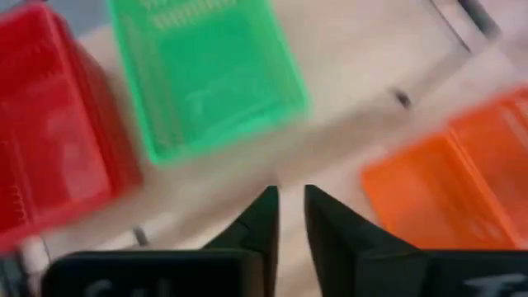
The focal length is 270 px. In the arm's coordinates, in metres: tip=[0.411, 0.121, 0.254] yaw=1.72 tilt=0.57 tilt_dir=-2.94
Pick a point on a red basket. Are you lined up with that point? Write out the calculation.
Red basket: pixel (68, 165)
Where the gripper would land: (282, 208)
Gap right in the image: about -0.324 m
Gap up in the image: about 0.066 m
Image right, in the arm's axes = (cos(yaw), sin(yaw)) = (cos(1.72), sin(1.72)) = (-0.149, 0.989)
Image up, in the arm's axes = (-sin(yaw), cos(yaw)) = (-0.989, -0.149)
Move = gap right * image right + gap up * image up = -0.324 * (-0.149, 0.989) + 0.066 * (-0.989, -0.149) = (-0.017, -0.330) m
New position = tip + move = (0.411, 0.121) + (-0.017, -0.330) = (0.394, -0.209) m
Length of the move = sqrt((-0.017)^2 + (-0.330)^2) = 0.330 m
Lined up (within 0.02 m)? 0.330 >= 0.02, so no
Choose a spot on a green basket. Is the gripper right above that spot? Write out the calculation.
Green basket: pixel (217, 87)
Where the gripper would land: (282, 208)
Gap right in the image: about -0.094 m
Gap up in the image: about 0.179 m
Image right, in the arm's axes = (cos(yaw), sin(yaw)) = (cos(1.72), sin(1.72)) = (-0.149, 0.989)
Image up, in the arm's axes = (-sin(yaw), cos(yaw)) = (-0.989, -0.149)
Move = gap right * image right + gap up * image up = -0.094 * (-0.149, 0.989) + 0.179 * (-0.989, -0.149) = (-0.163, -0.120) m
New position = tip + move = (0.411, 0.121) + (-0.163, -0.120) = (0.248, 0.001) m
Length of the move = sqrt((-0.163)^2 + (-0.120)^2) = 0.202 m
Lined up (within 0.02 m)? 0.202 >= 0.02, so no
